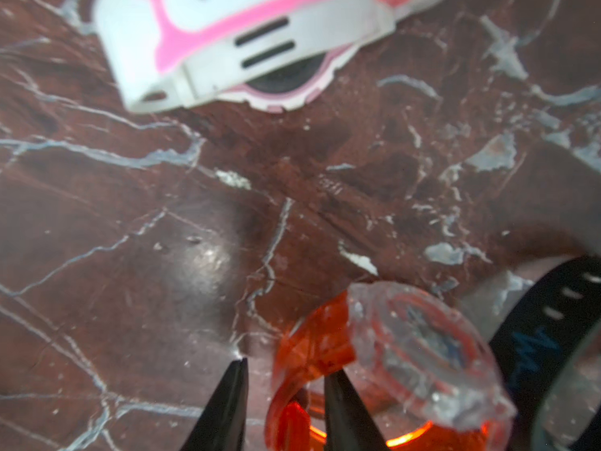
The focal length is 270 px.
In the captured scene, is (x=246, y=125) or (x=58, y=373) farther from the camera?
(x=58, y=373)

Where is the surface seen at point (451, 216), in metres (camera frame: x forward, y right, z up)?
(0.090, 0.048, 0.003)

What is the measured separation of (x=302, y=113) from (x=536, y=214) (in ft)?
0.26

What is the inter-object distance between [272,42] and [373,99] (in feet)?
0.11

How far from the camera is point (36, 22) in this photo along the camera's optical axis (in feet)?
0.22

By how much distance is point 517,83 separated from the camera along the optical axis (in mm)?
78

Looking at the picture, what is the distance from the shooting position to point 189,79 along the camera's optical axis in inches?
2.48

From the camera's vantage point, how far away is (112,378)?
107 mm

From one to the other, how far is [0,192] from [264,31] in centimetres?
9.8

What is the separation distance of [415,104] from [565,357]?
0.241ft

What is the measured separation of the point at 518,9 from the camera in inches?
2.86

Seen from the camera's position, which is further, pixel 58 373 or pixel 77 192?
pixel 58 373

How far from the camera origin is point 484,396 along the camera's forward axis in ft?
0.21

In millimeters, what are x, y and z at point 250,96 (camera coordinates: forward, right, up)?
(68, -13, 31)

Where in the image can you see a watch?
(404,349)

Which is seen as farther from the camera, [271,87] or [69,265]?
[69,265]

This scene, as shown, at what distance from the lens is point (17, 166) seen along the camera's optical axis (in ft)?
0.26

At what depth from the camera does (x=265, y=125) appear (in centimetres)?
7.9
